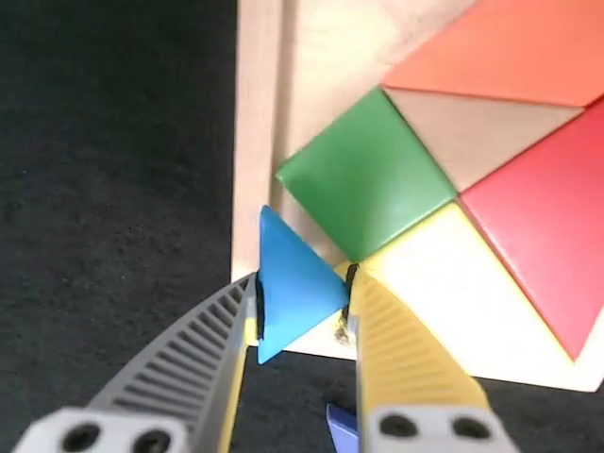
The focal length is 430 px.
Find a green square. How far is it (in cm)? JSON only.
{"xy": [365, 178], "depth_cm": 11.9}
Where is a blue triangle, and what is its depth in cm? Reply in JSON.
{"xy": [305, 292], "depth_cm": 11.4}
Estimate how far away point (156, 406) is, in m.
0.079
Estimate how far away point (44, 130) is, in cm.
12.8
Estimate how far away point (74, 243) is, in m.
0.143
